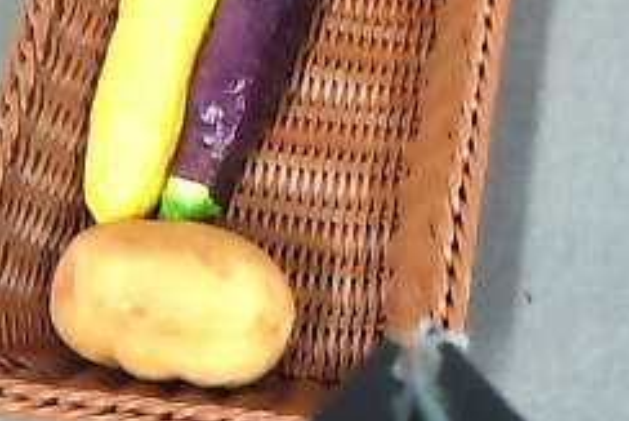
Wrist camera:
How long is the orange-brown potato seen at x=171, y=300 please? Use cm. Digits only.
9.2
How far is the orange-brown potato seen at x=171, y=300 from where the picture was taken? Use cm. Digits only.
42.2
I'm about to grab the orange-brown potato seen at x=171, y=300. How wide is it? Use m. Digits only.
0.059
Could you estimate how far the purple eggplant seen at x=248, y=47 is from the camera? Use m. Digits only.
0.481
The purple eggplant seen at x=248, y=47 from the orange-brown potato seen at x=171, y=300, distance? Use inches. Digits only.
4.5
